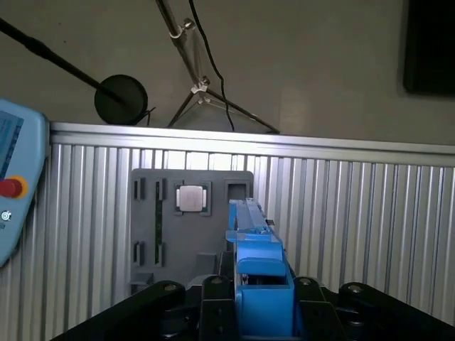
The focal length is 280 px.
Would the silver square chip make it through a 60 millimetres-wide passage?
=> Yep
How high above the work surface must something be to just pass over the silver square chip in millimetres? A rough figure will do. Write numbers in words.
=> Twenty-four millimetres
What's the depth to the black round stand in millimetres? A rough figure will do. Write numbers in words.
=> One thousand two hundred fifty-one millimetres
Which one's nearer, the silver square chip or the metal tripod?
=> The silver square chip
